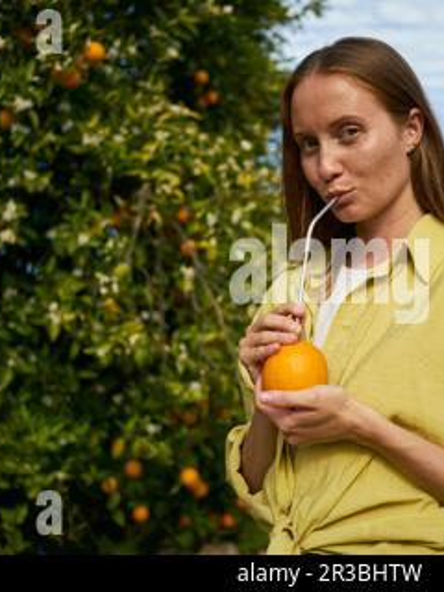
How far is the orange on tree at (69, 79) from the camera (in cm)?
365.0
